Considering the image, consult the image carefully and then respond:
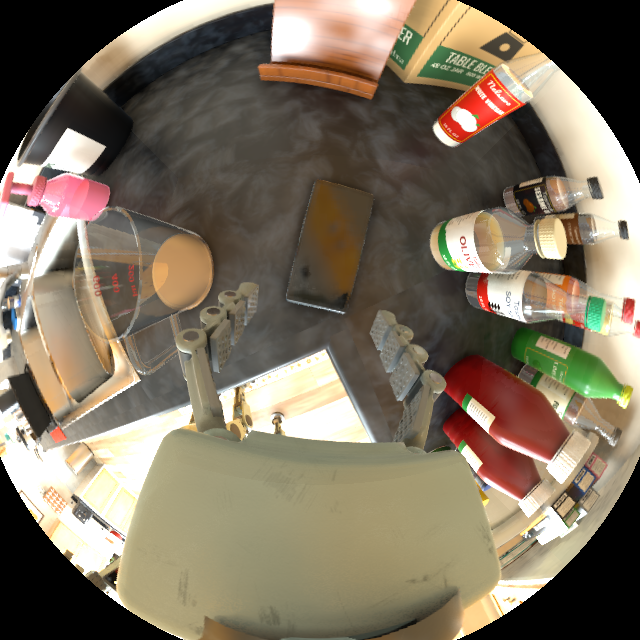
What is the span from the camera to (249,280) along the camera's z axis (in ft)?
0.749

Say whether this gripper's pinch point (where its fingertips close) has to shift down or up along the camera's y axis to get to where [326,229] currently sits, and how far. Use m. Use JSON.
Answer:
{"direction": "up", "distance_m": 0.095}

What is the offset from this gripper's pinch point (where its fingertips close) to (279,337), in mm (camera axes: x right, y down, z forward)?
(-46, 24, 96)

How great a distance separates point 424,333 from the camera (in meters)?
0.259

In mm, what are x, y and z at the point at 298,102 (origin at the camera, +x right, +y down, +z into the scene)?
(-29, -296, 174)

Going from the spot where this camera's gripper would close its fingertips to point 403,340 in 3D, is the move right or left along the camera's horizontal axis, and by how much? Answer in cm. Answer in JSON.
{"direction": "right", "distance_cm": 5.4}

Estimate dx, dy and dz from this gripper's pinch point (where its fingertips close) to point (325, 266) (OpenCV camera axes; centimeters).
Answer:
(0.8, -5.5, 7.2)

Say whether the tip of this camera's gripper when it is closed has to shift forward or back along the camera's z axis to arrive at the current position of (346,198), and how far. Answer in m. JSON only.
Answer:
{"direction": "forward", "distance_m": 0.056}

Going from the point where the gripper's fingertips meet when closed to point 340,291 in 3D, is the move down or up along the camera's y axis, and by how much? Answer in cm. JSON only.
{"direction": "up", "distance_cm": 2.9}

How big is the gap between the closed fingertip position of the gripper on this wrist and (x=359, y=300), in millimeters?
106

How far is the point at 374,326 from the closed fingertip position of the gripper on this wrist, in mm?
47

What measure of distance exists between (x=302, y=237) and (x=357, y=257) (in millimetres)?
64

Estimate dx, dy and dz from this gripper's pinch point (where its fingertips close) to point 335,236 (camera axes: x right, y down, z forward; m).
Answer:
(0.019, -0.088, 0.066)

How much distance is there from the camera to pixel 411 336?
131 millimetres

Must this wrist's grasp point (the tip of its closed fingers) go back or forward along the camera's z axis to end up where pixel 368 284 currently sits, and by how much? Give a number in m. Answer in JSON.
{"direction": "forward", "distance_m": 0.089}

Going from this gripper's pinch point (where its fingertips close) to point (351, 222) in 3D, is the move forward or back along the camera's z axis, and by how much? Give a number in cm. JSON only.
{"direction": "forward", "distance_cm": 6.3}

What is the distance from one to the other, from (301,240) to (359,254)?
0.065 metres

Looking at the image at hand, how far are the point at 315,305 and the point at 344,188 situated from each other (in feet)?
0.455

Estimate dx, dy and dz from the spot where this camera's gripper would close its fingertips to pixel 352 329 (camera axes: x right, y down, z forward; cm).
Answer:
(4.1, 1.4, 10.0)

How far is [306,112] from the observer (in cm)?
18.0
